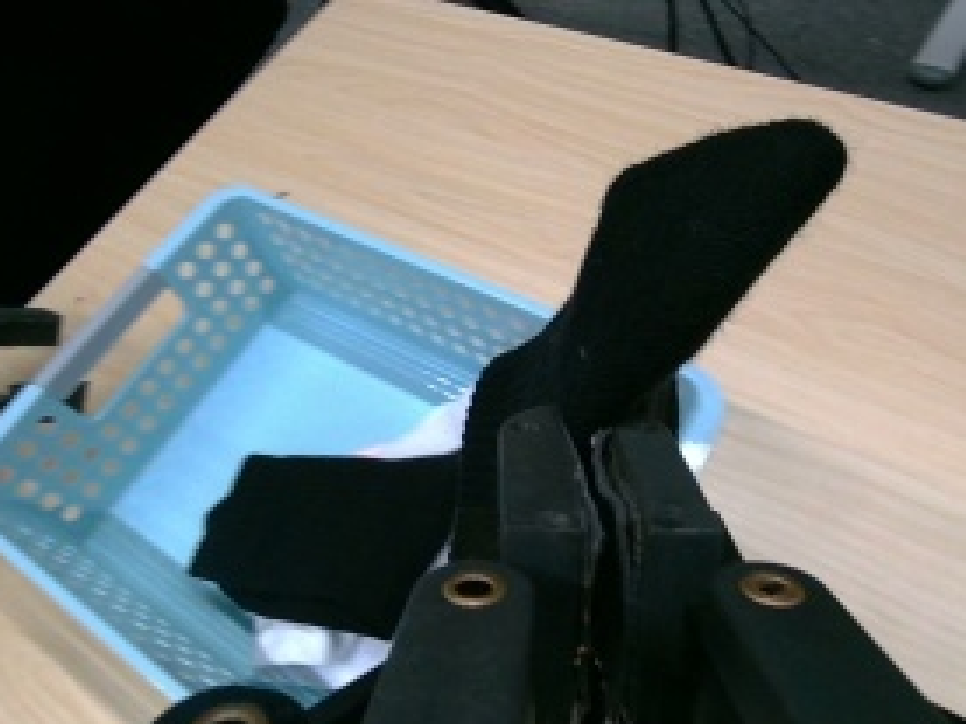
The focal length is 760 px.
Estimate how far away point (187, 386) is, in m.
0.42
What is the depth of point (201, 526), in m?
0.40
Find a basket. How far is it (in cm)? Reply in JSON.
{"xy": [334, 337], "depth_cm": 44.3}
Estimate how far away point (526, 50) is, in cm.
54.4
